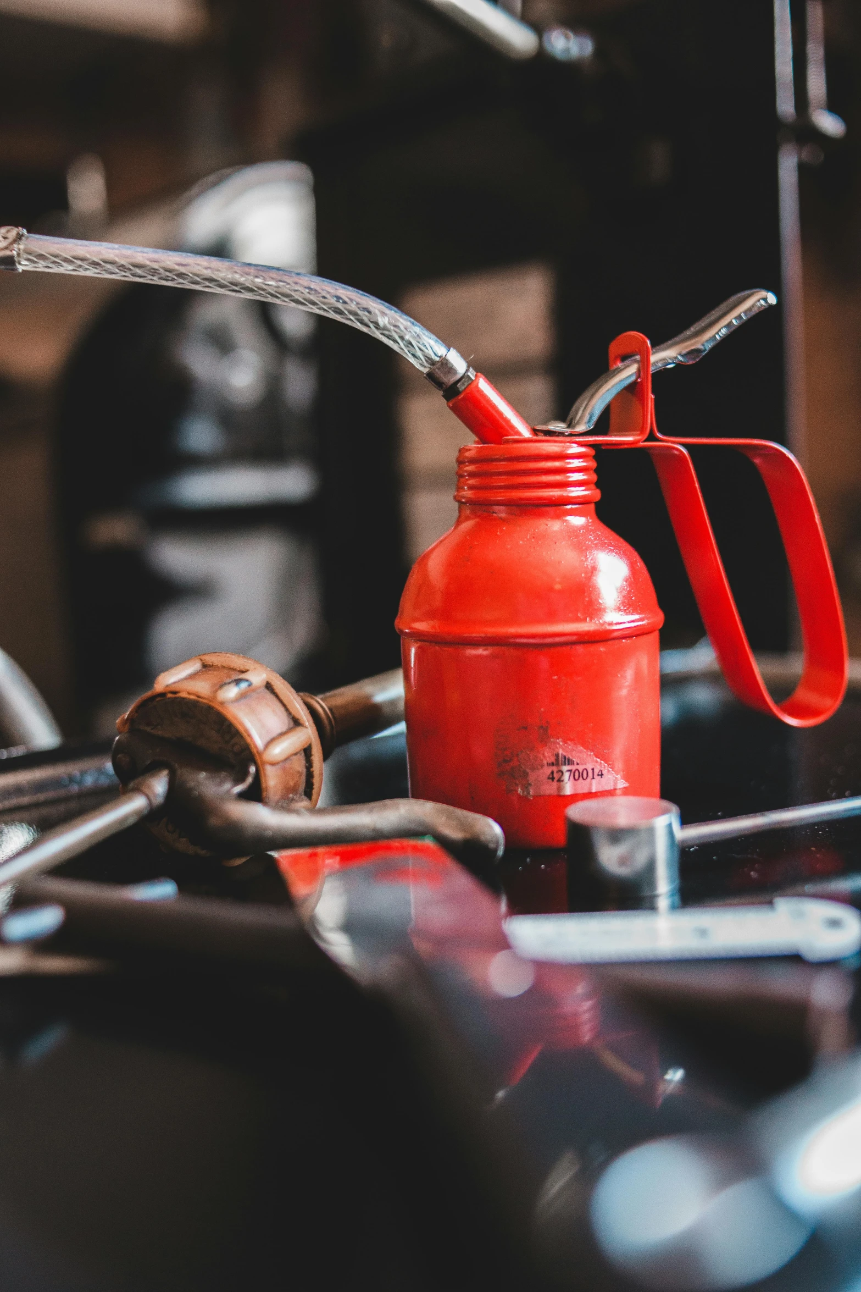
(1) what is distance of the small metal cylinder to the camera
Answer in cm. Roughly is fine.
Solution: Approx. 43 cm
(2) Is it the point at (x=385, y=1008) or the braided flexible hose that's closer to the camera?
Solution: The point at (x=385, y=1008)
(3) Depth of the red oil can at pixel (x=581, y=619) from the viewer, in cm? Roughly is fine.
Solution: Approx. 46 cm
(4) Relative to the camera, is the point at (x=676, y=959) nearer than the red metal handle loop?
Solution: Yes
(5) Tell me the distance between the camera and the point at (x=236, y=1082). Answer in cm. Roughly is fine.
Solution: Approx. 36 cm
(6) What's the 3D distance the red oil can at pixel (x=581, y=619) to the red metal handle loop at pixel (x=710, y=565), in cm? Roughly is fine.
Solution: Approx. 7 cm
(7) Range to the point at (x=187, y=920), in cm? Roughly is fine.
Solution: Approx. 41 cm
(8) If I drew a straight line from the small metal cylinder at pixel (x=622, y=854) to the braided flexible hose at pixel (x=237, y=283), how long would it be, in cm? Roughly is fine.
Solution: Approx. 20 cm
